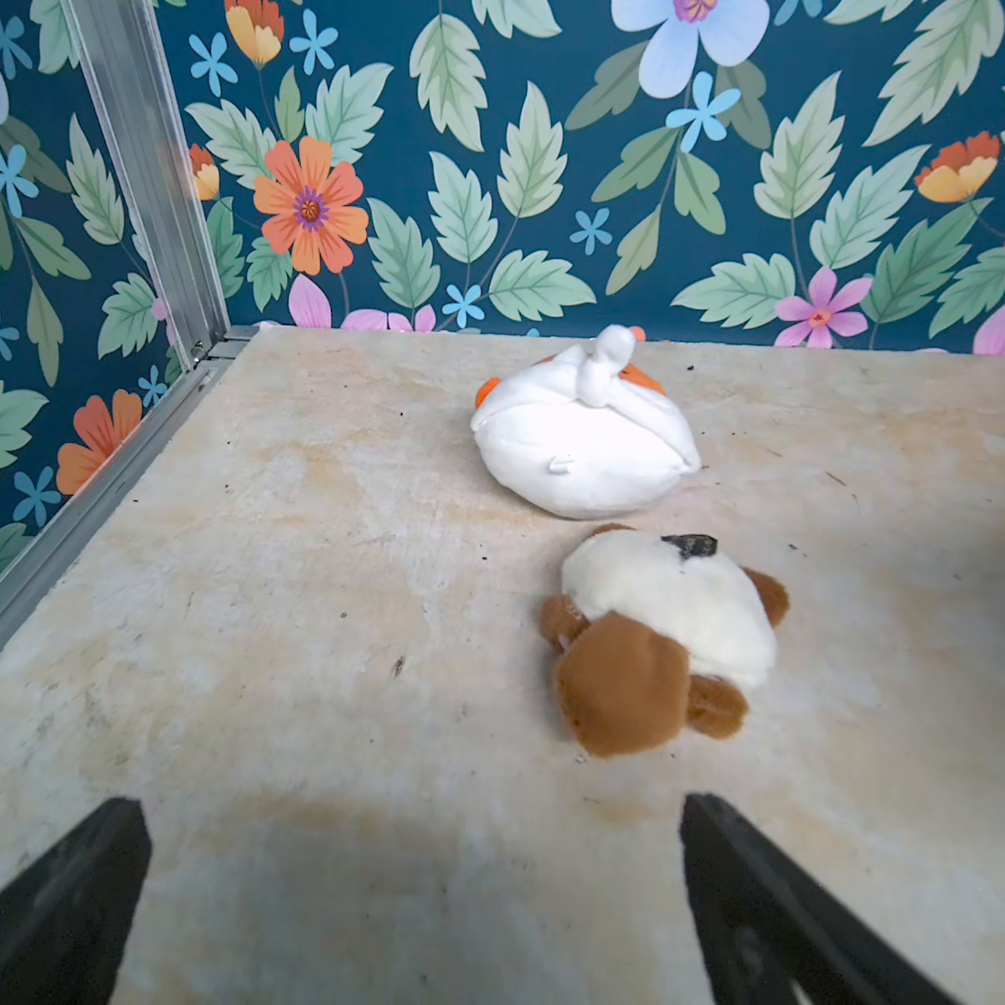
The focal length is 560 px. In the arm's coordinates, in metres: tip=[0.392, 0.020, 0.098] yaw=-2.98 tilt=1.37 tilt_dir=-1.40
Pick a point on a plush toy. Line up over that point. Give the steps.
Plush toy: at (584, 437)
Where the gripper would land: (434, 985)
Gap right in the picture ~ 0.066 m
Gap up in the picture ~ 0.157 m
Picture right, in the arm's axes = (cos(yaw), sin(yaw)) = (cos(-2.98), sin(-2.98)) = (-0.987, -0.161)
Picture up, in the arm's axes = (-sin(yaw), cos(yaw)) = (0.161, -0.987)
Move = gap right * picture right + gap up * picture up = 0.066 * (-0.987, -0.161) + 0.157 * (0.161, -0.987) = (-0.040, -0.166) m
Target = tip + move = (0.392, 0.020) + (-0.040, -0.166) = (0.352, -0.146) m
Length of the move = sqrt((-0.040)**2 + (-0.166)**2) = 0.171 m
Lined up to begin with (within 0.02 m)? 0.171 >= 0.02, so no
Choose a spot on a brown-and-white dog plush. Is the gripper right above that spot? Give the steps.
Brown-and-white dog plush: at (662, 619)
Where the gripper would land: (434, 985)
Gap right in the picture ~ 0.081 m
Gap up in the picture ~ 0.086 m
Picture right, in the arm's axes = (cos(yaw), sin(yaw)) = (cos(-2.98), sin(-2.98)) = (-0.987, -0.161)
Picture up, in the arm's axes = (-sin(yaw), cos(yaw)) = (0.161, -0.987)
Move = gap right * picture right + gap up * picture up = 0.081 * (-0.987, -0.161) + 0.086 * (0.161, -0.987) = (-0.066, -0.098) m
Target = tip + move = (0.392, 0.020) + (-0.066, -0.098) = (0.326, -0.078) m
Length of the move = sqrt((-0.066)**2 + (-0.098)**2) = 0.118 m
Lined up (within 0.02 m)? 0.118 >= 0.02, so no
